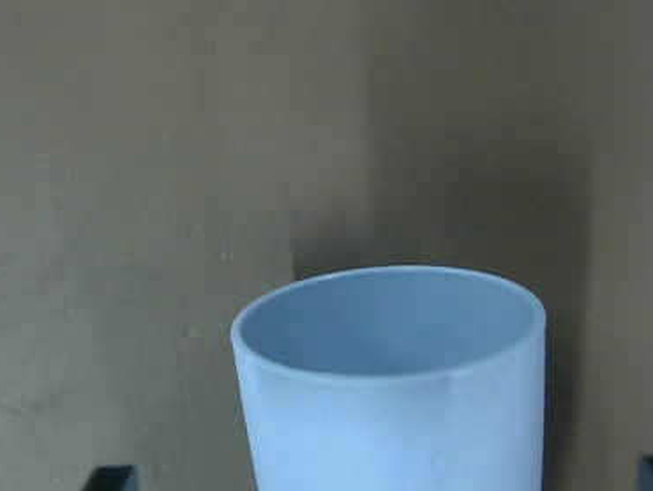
lens-to-spot at [408, 392] distance - 0.182 m
Euclidean the spot at [602, 470]–the spot at [235, 440] - 0.116 m
the spot at [636, 158] distance to camera - 0.248 m
the spot at [602, 470] depth estimate - 0.265 m
camera-nearest of the spot at [376, 447] and the spot at [235, 440] - the spot at [376, 447]
estimated 3D distance, the spot at [597, 366] to the spot at [636, 158] - 0.066 m
